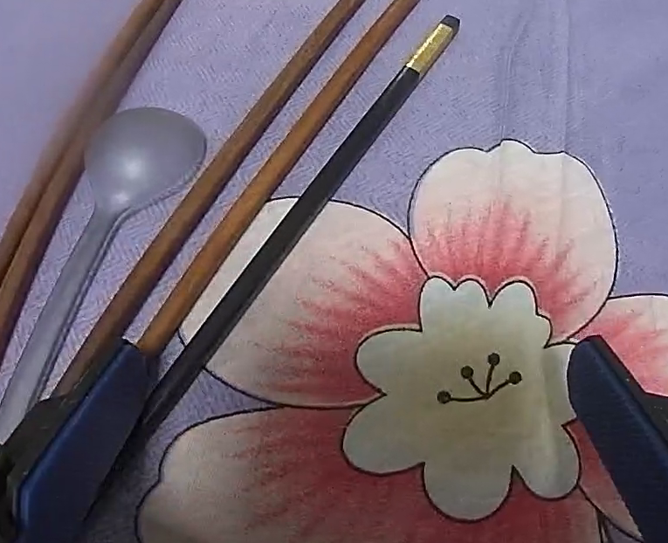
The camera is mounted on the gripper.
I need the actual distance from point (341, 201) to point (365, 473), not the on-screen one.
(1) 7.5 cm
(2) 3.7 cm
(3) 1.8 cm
1
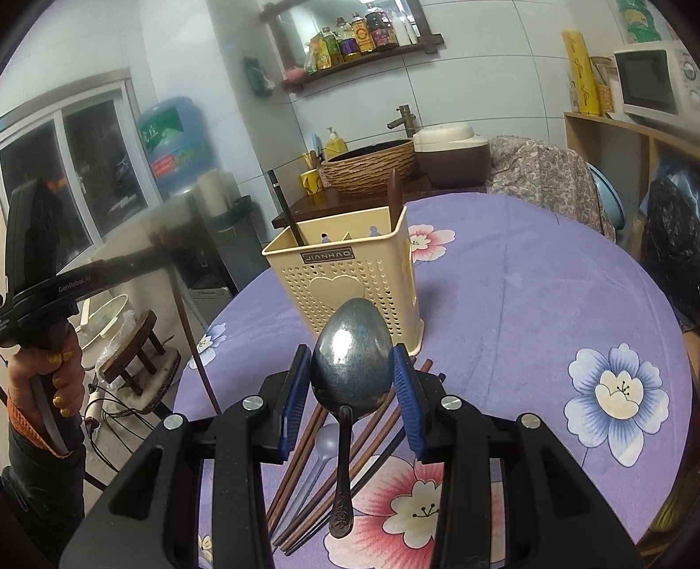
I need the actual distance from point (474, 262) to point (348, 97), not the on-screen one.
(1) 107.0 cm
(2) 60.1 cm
1
